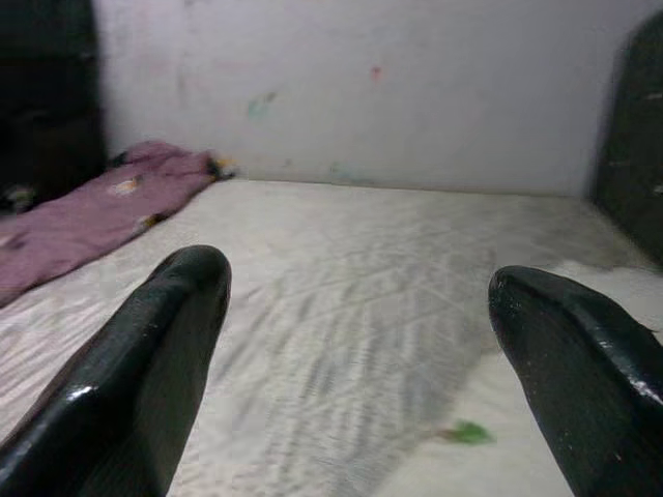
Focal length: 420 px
(1) Judging from the image, how far is the small green scrap at <471, 433> from point <188, 332>?
1: 0.617 meters 2: 0.263 meters 3: 0.172 meters 4: 0.403 meters
Solution: 4: 0.403 meters
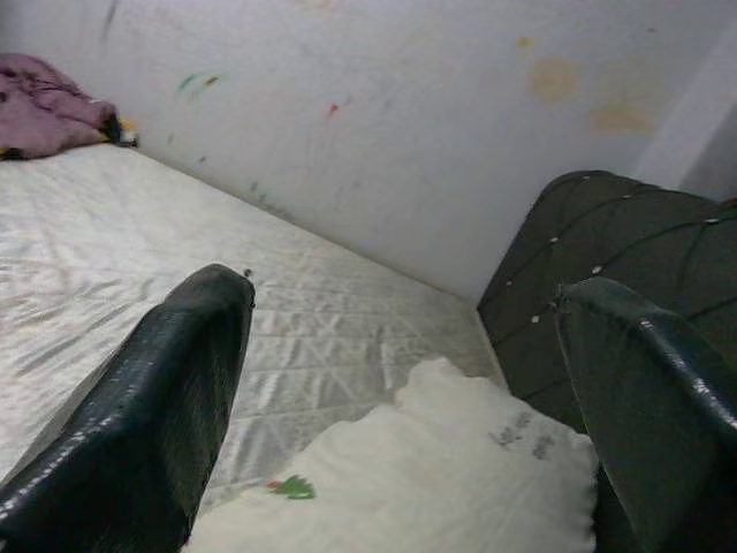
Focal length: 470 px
(2) Judging from the image, how far is point <39, 383> from the pillow at <415, 485>?
1: 0.462 meters 2: 0.234 meters
Solution: 1: 0.462 meters
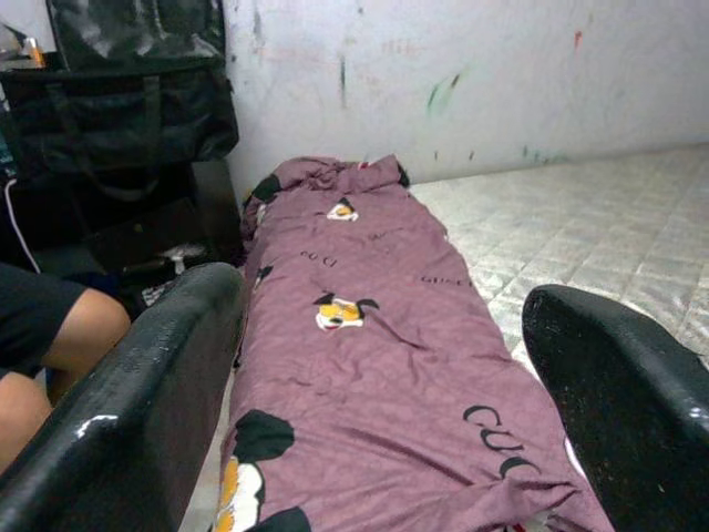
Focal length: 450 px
(3) Judging from the image, how far is the blanket at <366, 345> from point <235, 77>?
1: 0.568 meters 2: 0.965 meters 3: 0.196 meters 4: 0.334 meters
Solution: 2: 0.965 meters
